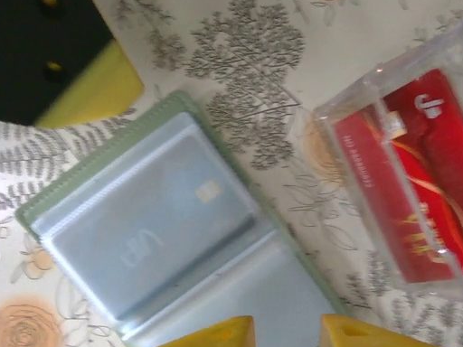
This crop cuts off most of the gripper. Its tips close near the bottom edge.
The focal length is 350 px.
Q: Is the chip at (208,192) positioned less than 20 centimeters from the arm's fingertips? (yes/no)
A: yes
